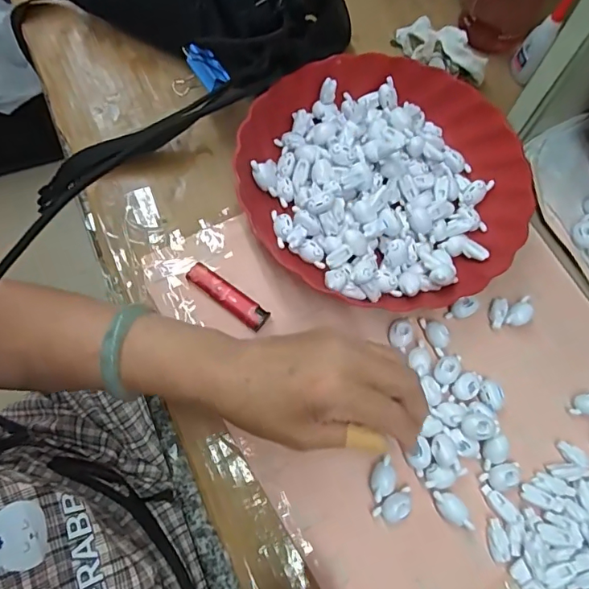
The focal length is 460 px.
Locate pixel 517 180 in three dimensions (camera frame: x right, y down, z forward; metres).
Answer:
(0.196, -0.099, 0.417)

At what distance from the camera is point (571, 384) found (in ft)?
1.262

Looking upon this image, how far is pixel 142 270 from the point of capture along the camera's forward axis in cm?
39.1

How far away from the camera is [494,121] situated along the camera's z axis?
0.442 meters

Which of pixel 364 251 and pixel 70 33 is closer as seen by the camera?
pixel 364 251

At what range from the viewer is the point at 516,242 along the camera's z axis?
387 mm

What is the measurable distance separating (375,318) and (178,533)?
0.243 metres

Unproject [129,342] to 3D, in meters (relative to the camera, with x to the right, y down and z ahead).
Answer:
(-0.104, 0.031, 0.289)

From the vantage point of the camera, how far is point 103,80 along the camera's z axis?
0.474 metres

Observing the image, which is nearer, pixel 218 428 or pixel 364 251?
pixel 218 428

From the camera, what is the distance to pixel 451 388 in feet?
1.201

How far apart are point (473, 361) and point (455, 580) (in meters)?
0.164

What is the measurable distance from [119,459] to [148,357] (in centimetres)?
16.0

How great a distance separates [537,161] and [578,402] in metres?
0.216

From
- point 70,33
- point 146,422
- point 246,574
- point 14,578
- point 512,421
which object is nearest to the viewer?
point 14,578

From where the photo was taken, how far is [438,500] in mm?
327

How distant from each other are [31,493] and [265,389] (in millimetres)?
133

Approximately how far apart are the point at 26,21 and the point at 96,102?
13.4 cm

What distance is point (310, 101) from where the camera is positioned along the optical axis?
45.0 centimetres

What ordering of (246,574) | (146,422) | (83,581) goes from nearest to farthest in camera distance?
(83,581) < (246,574) < (146,422)

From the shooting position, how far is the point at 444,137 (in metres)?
0.466

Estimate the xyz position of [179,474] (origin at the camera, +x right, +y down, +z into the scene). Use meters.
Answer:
(-0.086, 0.135, 0.340)

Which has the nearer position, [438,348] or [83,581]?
[83,581]
